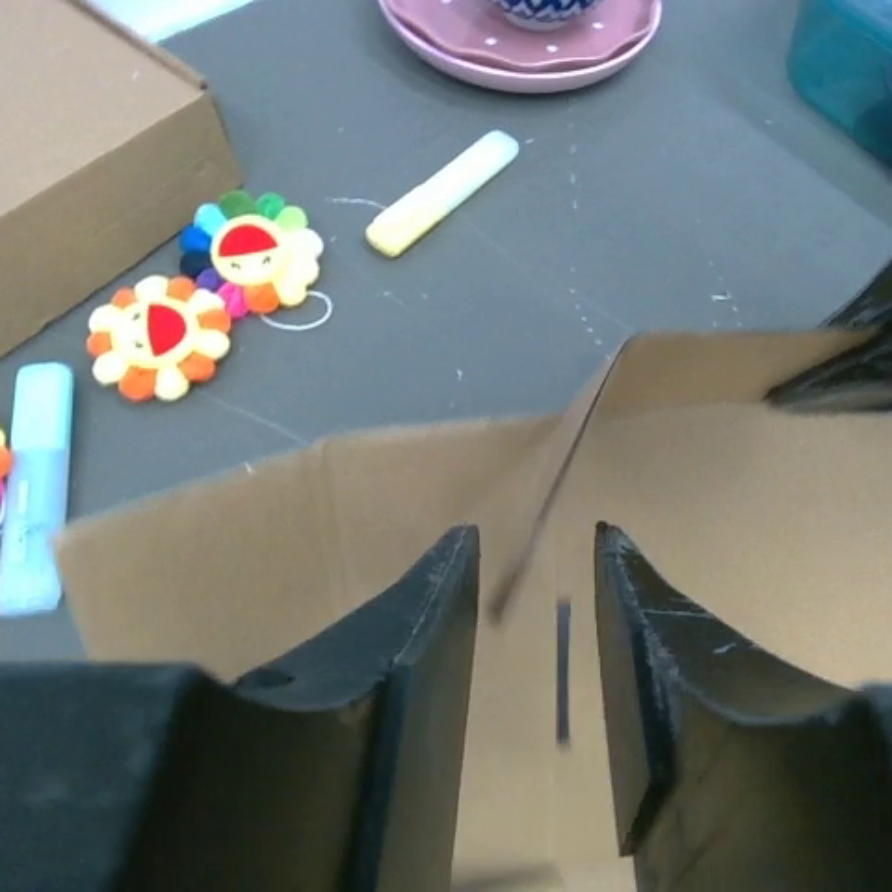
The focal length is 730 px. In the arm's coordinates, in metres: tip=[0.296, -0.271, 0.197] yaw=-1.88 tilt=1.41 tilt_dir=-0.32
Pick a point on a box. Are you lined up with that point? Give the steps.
Box: pixel (75, 144)
Going straight down, the gripper lands at: (499, 712)
Error right in the picture ≈ -0.216 m
Error up in the picture ≈ 0.241 m
Picture right, in the arm's axes = (cos(yaw), sin(yaw)) = (cos(-1.88), sin(-1.88)) = (-0.304, -0.953)
Picture up, in the arm's axes = (-sin(yaw), cos(yaw)) = (0.953, -0.304)
Move = error right × picture right + error up × picture up = -0.216 × (-0.304, -0.953) + 0.241 × (0.953, -0.304) = (0.295, 0.133) m
Target = tip + move = (0.296, -0.271) + (0.295, 0.133) = (0.591, -0.138) m
Distance to move = √(0.295² + 0.133²) = 0.324 m
Lined up (within 0.02 m)? 0.324 ≥ 0.02, so no
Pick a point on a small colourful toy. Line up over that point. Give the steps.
Small colourful toy: pixel (251, 249)
Going straight down, the gripper lands at: (499, 712)
Error right in the picture ≈ -0.138 m
Error up in the picture ≈ 0.222 m
Picture right, in the arm's axes = (cos(yaw), sin(yaw)) = (cos(-1.88), sin(-1.88)) = (-0.304, -0.953)
Picture up, in the arm's axes = (-sin(yaw), cos(yaw)) = (0.953, -0.304)
Move = error right × picture right + error up × picture up = -0.138 × (-0.304, -0.953) + 0.222 × (0.953, -0.304) = (0.254, 0.064) m
Target = tip + move = (0.296, -0.271) + (0.254, 0.064) = (0.550, -0.207) m
Distance to move = √(0.254² + 0.064²) = 0.262 m
Lined up before the move (within 0.02 m)? 0.262 ≥ 0.02, so no
